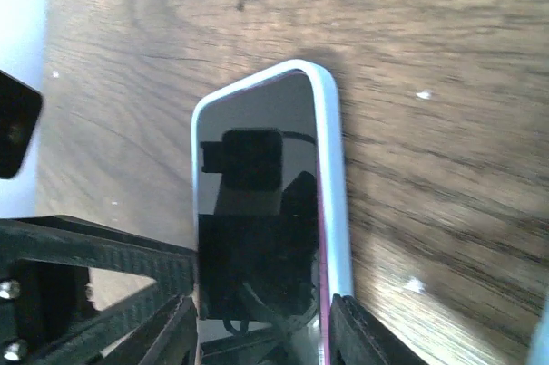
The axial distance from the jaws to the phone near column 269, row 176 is five centimetres.
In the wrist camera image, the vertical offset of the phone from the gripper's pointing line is two centimetres up.
